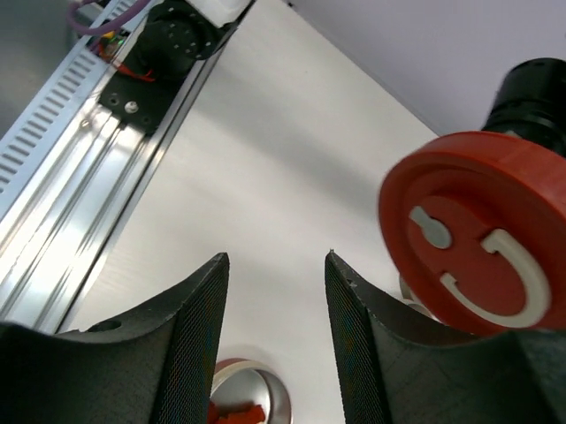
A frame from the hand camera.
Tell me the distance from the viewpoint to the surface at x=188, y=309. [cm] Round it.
about 9cm

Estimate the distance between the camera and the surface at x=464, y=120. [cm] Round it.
about 75cm

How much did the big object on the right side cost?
I can't tell its price from the photo.

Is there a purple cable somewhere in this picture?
Yes, at the top left.

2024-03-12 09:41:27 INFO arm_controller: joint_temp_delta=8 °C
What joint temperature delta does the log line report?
8 °C

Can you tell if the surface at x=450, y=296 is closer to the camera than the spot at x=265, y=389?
yes

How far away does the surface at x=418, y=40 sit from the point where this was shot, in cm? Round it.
about 63cm

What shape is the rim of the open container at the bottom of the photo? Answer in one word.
Round

